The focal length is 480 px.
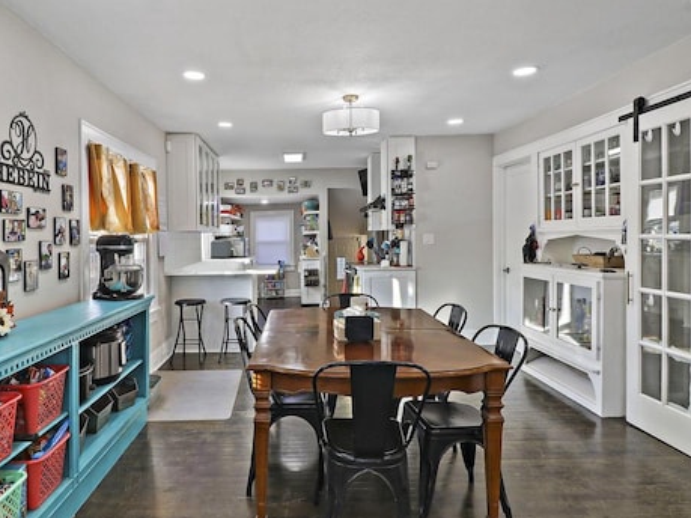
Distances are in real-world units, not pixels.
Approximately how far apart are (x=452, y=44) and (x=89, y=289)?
295cm

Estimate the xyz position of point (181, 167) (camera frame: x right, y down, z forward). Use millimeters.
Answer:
(-1863, -1032, 5280)

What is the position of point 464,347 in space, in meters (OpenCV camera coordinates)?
(0.61, 0.45, 2.57)

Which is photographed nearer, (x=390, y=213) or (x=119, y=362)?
(x=119, y=362)

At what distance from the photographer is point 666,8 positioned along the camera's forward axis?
2643mm

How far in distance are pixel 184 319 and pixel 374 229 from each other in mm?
2729

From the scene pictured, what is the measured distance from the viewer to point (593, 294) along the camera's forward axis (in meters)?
3.76

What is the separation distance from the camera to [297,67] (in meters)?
3.29

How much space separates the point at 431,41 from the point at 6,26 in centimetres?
236

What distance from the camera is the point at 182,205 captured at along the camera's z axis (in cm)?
526

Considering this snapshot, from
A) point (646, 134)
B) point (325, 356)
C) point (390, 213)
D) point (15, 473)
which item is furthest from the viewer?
point (390, 213)

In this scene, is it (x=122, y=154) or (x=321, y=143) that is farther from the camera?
(x=321, y=143)

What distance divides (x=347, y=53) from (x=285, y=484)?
2.61 metres

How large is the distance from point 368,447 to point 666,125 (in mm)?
2853

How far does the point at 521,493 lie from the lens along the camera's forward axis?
2.62 meters

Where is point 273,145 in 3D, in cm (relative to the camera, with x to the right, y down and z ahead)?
(-96, -149, 619)

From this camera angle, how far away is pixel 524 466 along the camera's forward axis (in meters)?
2.92

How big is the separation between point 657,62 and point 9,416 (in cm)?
414

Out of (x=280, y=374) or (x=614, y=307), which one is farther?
(x=614, y=307)

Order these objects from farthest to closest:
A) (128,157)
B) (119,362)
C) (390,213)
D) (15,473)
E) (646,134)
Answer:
(390,213) > (128,157) > (646,134) > (119,362) > (15,473)

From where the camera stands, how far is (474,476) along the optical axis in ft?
9.13

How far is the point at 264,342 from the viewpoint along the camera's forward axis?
259 cm

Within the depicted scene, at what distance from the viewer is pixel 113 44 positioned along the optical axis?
279 centimetres
